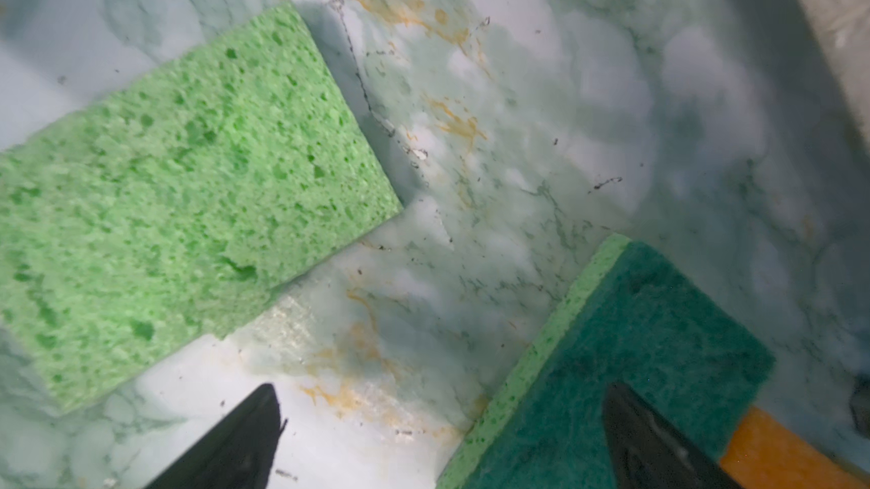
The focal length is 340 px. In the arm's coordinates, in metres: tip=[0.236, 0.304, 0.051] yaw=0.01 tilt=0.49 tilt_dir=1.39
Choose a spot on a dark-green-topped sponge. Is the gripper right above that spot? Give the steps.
Dark-green-topped sponge: pixel (130, 233)
Going straight down, the gripper lands at: (426, 348)
Error right in the image ≈ -0.091 m
Error up in the image ≈ 0.043 m
Image right, in the arm's axes = (cos(yaw), sin(yaw)) = (cos(0.01), sin(0.01)) = (1.000, 0.010)
Image up, in the arm's axes = (-sin(yaw), cos(yaw)) = (-0.010, 1.000)
Move = error right · image right + error up · image up = -0.091 · (1.000, 0.010) + 0.043 · (-0.010, 1.000) = (-0.091, 0.042) m
New position = tip + move = (0.236, 0.304) + (-0.091, 0.042) = (0.145, 0.346) m
Distance to move = √((-0.091)² + 0.042²) = 0.100 m
Lined up (within 0.02 m)? 0.100 ≥ 0.02, so no
